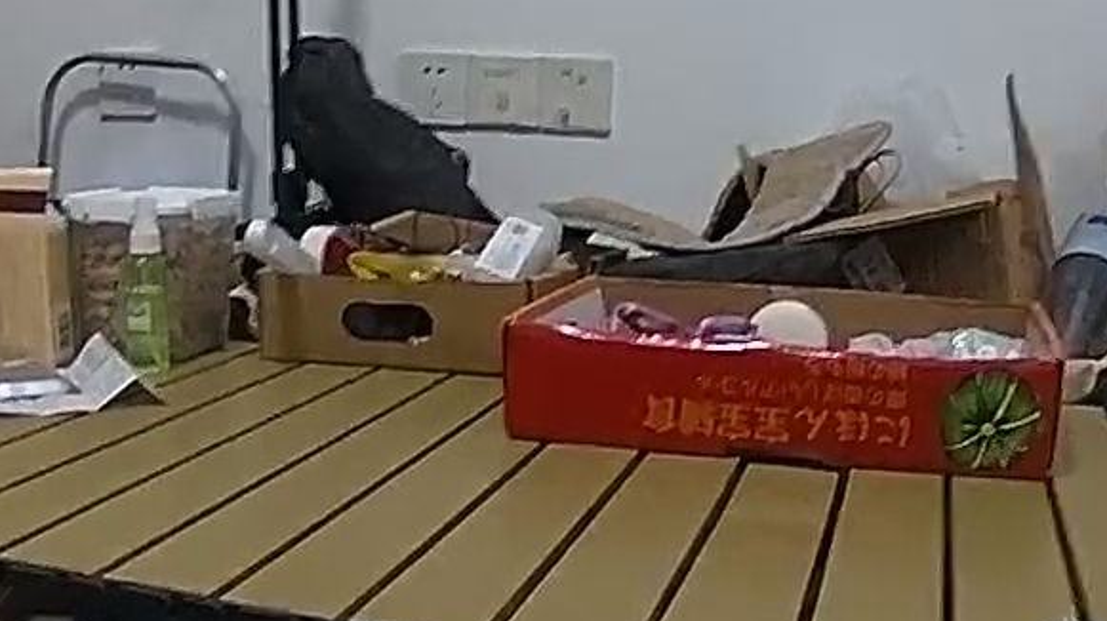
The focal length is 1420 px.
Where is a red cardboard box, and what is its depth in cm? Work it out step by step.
Pixel: (589, 383)
Edge pixels: (503, 359), (1064, 393)
Size in pixels = sqrt((1064 - 503)**2 + (393 - 359)**2) = 562 px
True size ~ 33.2 cm
Depth = focal length * true size / size in pixels = 1420 * 33.2 / 562 = 83.9 cm
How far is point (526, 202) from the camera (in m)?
1.681
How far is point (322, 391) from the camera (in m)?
0.982
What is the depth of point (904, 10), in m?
1.539
